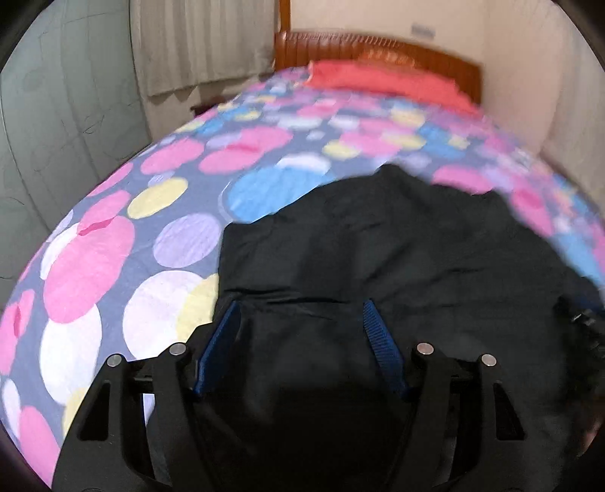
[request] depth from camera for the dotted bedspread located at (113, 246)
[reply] 21.1 cm
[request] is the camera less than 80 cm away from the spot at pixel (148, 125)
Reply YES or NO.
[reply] NO
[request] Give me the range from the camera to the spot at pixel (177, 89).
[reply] 142.9 cm
